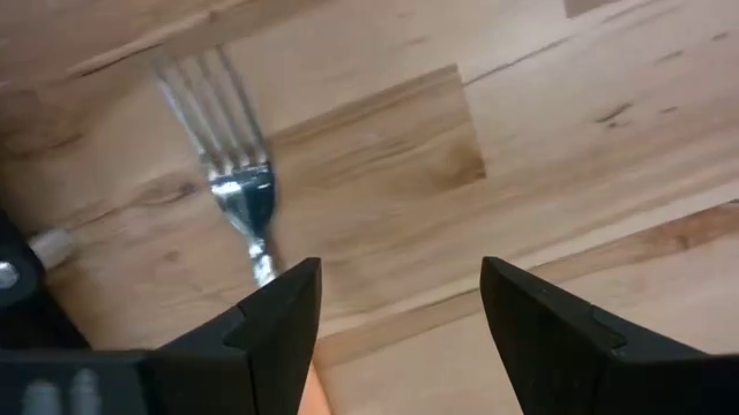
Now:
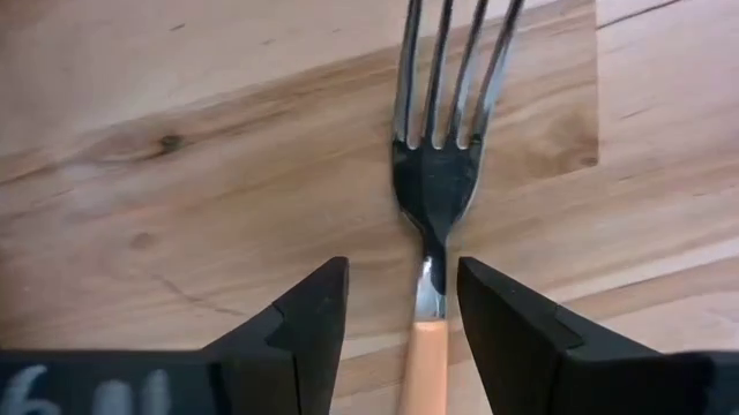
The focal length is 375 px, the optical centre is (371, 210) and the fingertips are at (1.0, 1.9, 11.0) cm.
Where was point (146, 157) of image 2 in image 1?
[174, 199]
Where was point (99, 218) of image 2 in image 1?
[146, 242]
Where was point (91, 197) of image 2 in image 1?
[140, 228]
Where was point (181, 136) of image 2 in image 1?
[193, 184]
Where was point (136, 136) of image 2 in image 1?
[166, 186]
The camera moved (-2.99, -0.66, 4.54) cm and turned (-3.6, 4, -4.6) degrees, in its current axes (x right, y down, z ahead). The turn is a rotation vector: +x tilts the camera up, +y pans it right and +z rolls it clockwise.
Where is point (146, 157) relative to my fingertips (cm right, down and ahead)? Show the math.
Same point in image 1: (174, 199)
Lens distortion: small
With the camera's turn undone = (174, 199) rotated by (3.6, -4, 4.6) degrees = (141, 157)
Disparity in x = 141 − 146 = -5 px, too small to triangulate
Depth by eye ≈ 9.5 cm
Right of the camera = (x − centre x) × depth ÷ focal length = (146 − 371) × 9.5 ÷ 375 = -5.7 cm
Down from the camera = (y − centre y) × depth ÷ focal length = (157 − 210) × 9.5 ÷ 375 = -1.3 cm
Offset = (right, down, depth) − fingertips = (-5.7, -1.3, 9.5) − (1.0, 1.9, 11.0) = (-6.7, -3.2, -1.5) cm
Would closing now pinch that exact spot? no
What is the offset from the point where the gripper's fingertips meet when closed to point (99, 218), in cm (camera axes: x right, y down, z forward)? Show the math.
Same point in image 1: (146, 242)
Lens distortion: small
With the camera's turn undone = (146, 242) rotated by (3.6, -4, 4.6) degrees = (108, 199)
Disparity in y = 199 − 218 = -19 px
Pixels from centre = 199 − 210 = -11 px
Depth = (focal length × move down − pixels from centre × move ahead) ÷ disparity = (375 × (-0.66) − (-11) × 4.54) ÷ (-19) = (-247.5 − (-49.94)) ÷ (-19) = -197.56 ÷ (-19) = 10.4 cm
Right of the camera = (x − centre x) × depth ÷ focal length = (99 − 371) × 10.4 ÷ 375 = -7.5 cm
Down from the camera = (y − centre y) × depth ÷ focal length = (218 − 210) × 10.4 ÷ 375 = 0.2 cm
Offset = (right, down, depth) − fingertips = (-7.5, 0.2, 10.4) − (1.0, 1.9, 11.0) = (-8.5, -1.7, -0.6) cm
Would closing now pinch that exact spot? no
